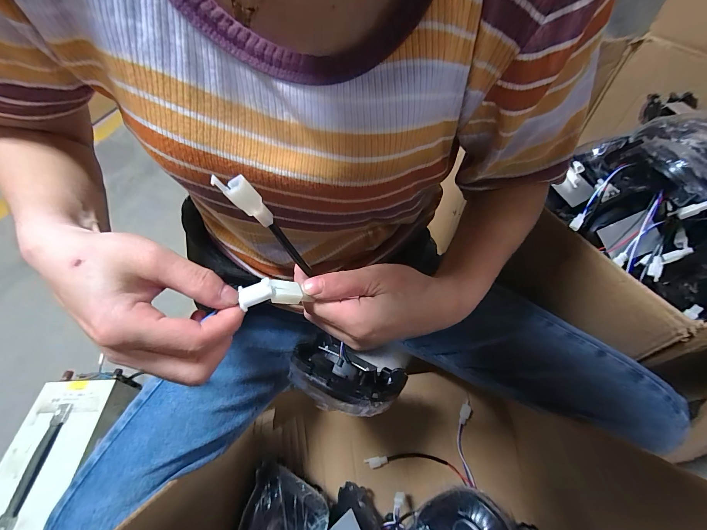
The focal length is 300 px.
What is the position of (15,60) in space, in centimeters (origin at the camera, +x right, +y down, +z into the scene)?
(-22.0, -13.3, 19.5)

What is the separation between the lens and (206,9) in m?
0.154

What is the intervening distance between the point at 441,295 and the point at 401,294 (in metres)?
0.033

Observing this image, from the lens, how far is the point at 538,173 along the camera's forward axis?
0.261 metres

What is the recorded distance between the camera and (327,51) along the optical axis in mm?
186

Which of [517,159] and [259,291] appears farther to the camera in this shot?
[517,159]

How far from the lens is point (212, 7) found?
0.154 m

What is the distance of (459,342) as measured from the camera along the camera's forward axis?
387 millimetres

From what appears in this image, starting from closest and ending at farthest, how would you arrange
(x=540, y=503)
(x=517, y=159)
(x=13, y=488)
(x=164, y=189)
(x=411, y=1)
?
(x=411, y=1), (x=517, y=159), (x=540, y=503), (x=13, y=488), (x=164, y=189)

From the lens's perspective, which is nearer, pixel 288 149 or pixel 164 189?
pixel 288 149

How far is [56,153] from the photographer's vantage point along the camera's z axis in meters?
0.234

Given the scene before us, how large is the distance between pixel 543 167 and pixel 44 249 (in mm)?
352

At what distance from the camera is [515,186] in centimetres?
26.1

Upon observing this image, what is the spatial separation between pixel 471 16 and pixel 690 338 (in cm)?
33.2

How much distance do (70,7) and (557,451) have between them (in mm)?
588

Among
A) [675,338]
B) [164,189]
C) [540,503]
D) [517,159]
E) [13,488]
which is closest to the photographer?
[517,159]

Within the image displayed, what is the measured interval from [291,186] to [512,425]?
49.8 centimetres

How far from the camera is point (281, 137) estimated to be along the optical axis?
0.190 metres

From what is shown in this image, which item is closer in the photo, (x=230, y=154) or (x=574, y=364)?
(x=230, y=154)

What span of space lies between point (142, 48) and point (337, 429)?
1.728 feet

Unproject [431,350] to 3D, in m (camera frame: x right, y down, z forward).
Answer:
(0.107, 0.118, 0.411)

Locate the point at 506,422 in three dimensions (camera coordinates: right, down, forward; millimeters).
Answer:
(242, 249, 474)

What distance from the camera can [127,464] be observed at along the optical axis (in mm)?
279
